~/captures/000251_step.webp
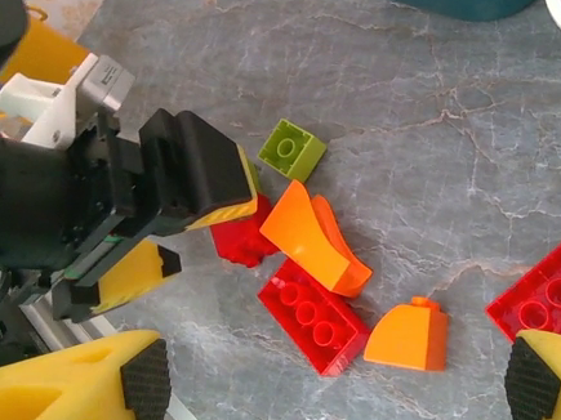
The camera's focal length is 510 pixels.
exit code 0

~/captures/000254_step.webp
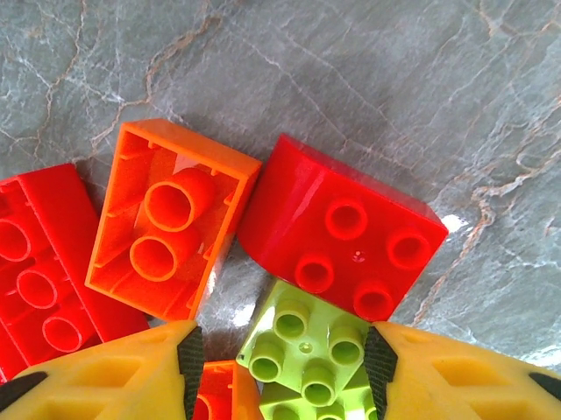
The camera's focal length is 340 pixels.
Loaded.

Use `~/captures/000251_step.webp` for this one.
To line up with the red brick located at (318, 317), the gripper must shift left.
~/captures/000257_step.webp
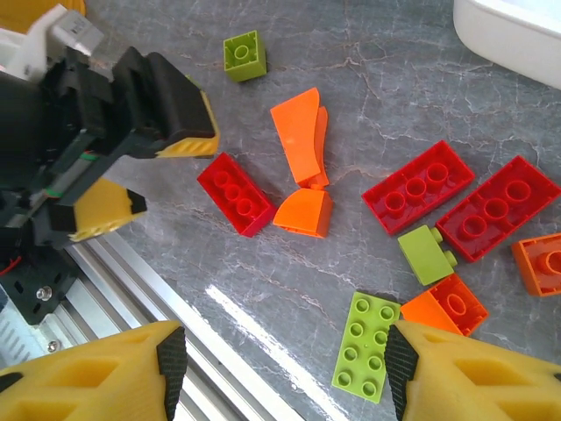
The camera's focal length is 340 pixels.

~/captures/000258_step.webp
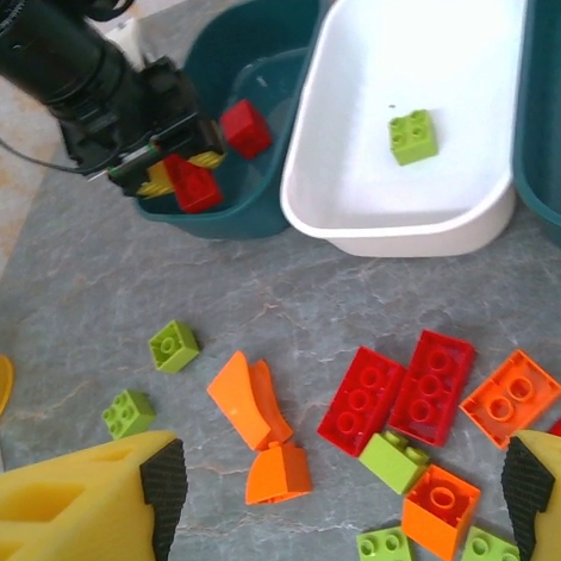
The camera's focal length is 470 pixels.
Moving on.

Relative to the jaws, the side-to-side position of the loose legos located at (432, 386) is 55 millimetres to the right.
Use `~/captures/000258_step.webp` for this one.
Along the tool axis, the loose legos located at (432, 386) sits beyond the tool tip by 159 millimetres.
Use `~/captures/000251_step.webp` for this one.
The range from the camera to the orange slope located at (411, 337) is 239 millimetres.
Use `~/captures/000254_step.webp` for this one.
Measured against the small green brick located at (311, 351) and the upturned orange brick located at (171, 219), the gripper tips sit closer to the small green brick.
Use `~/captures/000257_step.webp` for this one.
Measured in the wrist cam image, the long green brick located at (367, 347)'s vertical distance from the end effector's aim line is 105 millimetres down.
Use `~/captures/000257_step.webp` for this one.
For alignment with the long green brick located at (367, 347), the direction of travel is right.
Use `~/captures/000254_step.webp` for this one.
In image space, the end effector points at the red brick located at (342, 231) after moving up.
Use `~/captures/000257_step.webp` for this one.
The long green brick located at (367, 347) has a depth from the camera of 220 millimetres.
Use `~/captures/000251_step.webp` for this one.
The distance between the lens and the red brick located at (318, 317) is 276 millimetres.
